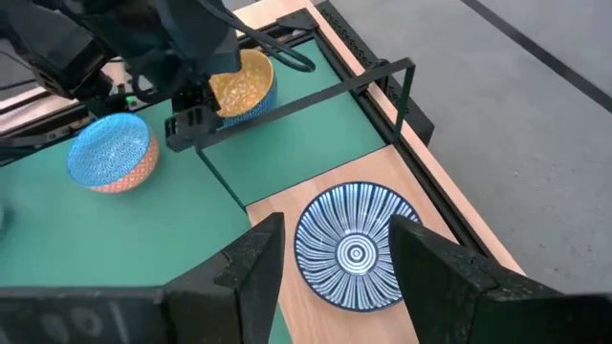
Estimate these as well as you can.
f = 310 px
Of the two, point (37,236) and point (512,242), the one nearest the camera is point (37,236).
Of point (179,32) and point (585,111), the one in front from the camera's view is point (179,32).
Along the camera's viewing axis, point (546,249) is 1.112 meters out.
When point (310,293) and point (572,256) are compared by camera distance, the farther is point (572,256).
The actual distance between point (585,111) and point (37,236) is close to 1.897 meters.
